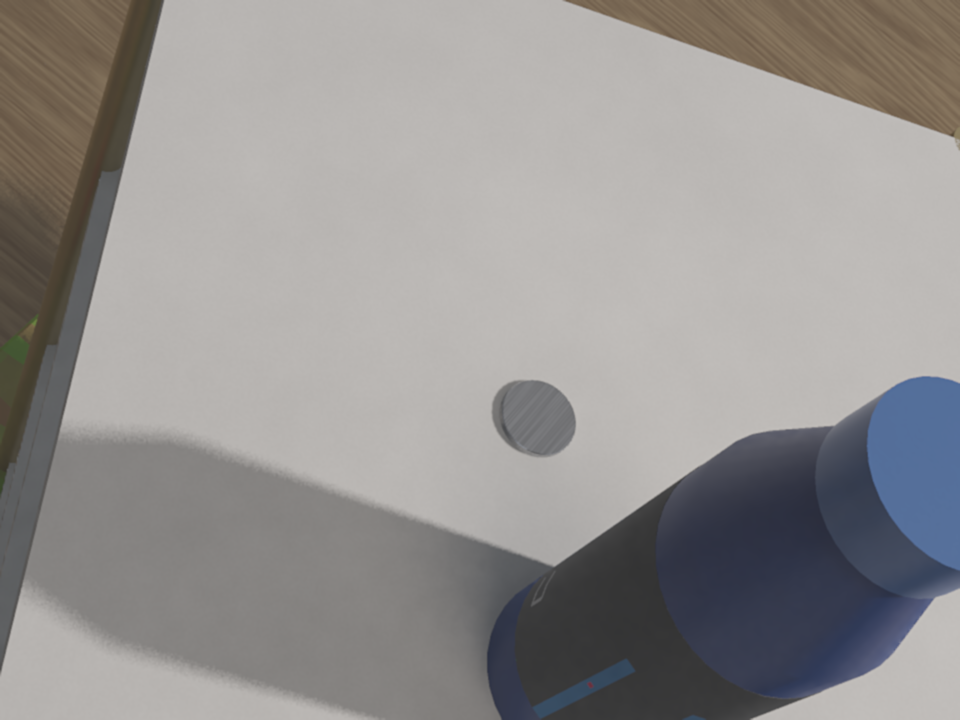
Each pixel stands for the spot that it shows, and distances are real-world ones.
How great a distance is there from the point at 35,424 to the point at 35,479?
0.153 meters

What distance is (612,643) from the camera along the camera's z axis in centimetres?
26.2

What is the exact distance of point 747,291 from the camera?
380 millimetres

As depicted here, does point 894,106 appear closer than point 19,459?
No

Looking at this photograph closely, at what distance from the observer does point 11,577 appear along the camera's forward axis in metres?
0.415

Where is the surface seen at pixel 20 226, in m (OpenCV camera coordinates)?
(-0.440, -0.128, 1.428)

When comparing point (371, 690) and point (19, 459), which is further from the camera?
point (19, 459)

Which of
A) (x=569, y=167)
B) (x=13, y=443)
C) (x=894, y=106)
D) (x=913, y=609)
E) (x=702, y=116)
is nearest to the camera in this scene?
(x=913, y=609)

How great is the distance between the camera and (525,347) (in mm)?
347

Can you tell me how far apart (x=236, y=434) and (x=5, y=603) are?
13.9 centimetres

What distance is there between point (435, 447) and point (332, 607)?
44 millimetres

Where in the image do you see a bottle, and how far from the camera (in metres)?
[748, 575], 0.229 metres

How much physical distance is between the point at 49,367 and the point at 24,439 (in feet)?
0.105

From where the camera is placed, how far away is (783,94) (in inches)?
16.31

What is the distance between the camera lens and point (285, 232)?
0.335 metres

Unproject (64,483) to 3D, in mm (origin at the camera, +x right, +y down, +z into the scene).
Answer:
(-82, 24, 293)

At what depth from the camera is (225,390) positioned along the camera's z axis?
314 mm

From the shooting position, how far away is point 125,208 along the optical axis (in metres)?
0.322
